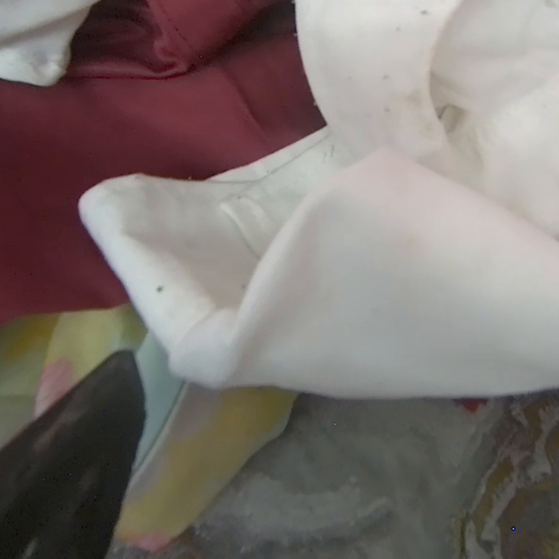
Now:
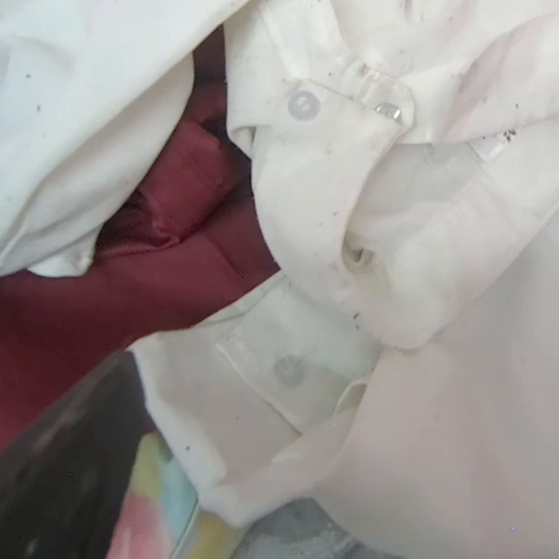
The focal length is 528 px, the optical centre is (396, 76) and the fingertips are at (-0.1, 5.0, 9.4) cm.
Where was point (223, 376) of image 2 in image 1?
[225, 236]
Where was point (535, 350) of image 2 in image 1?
out of view
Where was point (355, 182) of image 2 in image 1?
out of view
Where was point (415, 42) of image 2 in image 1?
out of view
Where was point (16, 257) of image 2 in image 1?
out of view
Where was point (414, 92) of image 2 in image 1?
out of view
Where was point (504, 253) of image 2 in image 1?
out of view
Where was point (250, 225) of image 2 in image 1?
[285, 63]
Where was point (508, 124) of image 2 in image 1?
out of view
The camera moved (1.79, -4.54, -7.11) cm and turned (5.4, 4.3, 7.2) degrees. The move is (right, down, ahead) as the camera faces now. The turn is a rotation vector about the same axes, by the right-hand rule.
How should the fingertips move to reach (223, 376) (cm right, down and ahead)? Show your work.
Same point in image 1: (225, 236)
Lens distortion: small, but non-square pixels can throw off triangulation
Estimated depth ~ 19.3 cm
Right of the camera ~ -6.4 cm
Down from the camera ~ 10.3 cm
From the fingertips = (right, down, depth) - fingertips = (-6.4, 10.3, 19.3) - (-0.1, 5.0, 9.4) = (-6.3, 5.3, 9.9) cm
If I closed now, would that point be between the fingertips? no
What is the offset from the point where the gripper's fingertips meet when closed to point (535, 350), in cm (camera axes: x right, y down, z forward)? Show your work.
Same point in image 1: out of view, so can't triangulate
Estimated depth ~ 22.2 cm
Right of the camera ~ 5.8 cm
Down from the camera ~ 10.8 cm
From the fingertips = (right, down, depth) - fingertips = (5.8, 10.8, 22.2) - (-0.1, 5.0, 9.4) = (5.9, 5.8, 12.8) cm
If I closed now, would that point be between the fingertips? no
